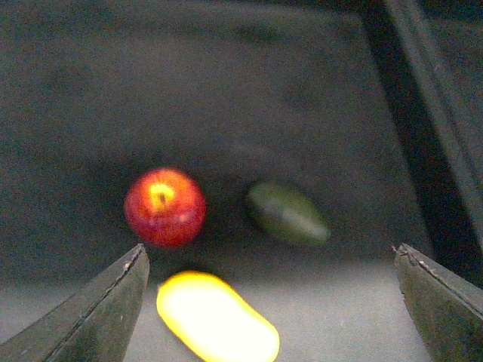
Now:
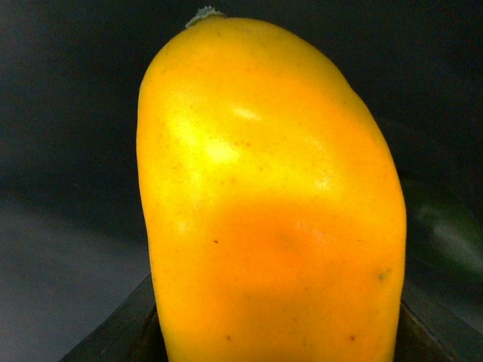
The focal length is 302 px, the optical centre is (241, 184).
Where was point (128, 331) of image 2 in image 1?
on the gripper
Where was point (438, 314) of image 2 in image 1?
on the gripper
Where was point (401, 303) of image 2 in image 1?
on the gripper
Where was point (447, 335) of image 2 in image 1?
on the gripper
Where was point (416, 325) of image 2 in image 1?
on the gripper
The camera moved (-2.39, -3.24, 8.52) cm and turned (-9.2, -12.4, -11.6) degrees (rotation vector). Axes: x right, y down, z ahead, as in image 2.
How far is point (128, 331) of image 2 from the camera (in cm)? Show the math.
Match in image 1: it moves with the camera, so can't triangulate
Depth by eye ≈ 6.2 cm
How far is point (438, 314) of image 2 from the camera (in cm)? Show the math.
Match in image 1: it moves with the camera, so can't triangulate
Depth by eye ≈ 6.8 cm
